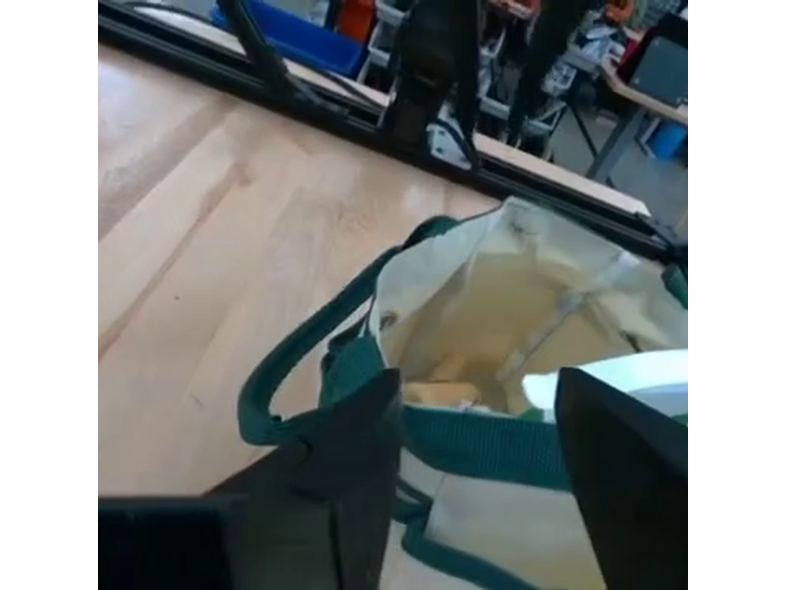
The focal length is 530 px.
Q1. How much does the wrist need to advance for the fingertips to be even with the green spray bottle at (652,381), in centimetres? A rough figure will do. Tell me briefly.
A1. About 5cm along the axis.

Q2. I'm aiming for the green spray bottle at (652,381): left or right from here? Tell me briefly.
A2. I'm going with right.

